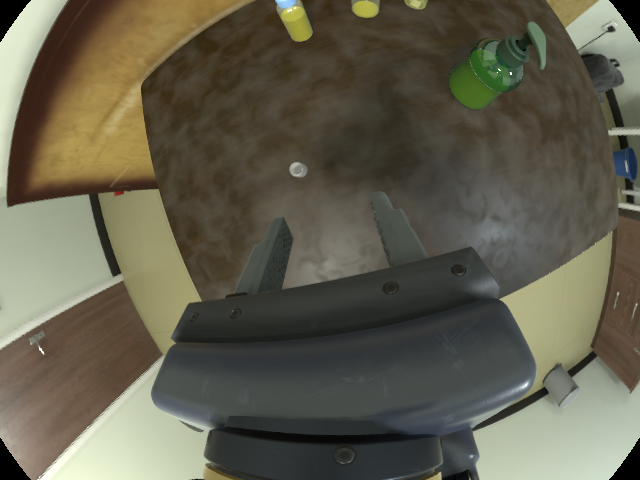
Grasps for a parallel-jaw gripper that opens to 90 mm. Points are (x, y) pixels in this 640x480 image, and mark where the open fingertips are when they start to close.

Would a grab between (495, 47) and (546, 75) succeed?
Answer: Yes

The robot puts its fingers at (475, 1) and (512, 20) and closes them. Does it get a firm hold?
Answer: No

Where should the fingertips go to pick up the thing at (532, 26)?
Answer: [[501, 43], [536, 65]]

